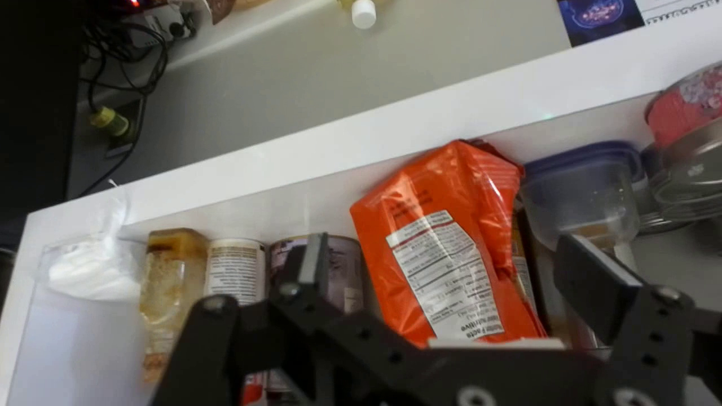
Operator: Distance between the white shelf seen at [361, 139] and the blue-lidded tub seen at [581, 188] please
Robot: Around 140 millimeters.
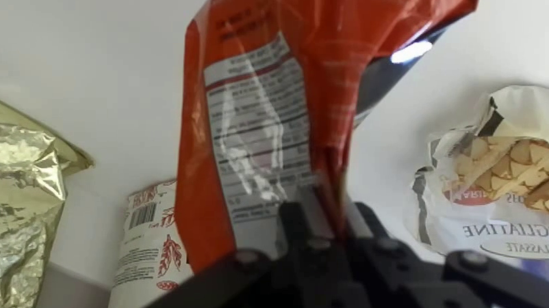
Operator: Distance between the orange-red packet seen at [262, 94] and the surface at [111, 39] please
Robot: Around 254 millimeters.
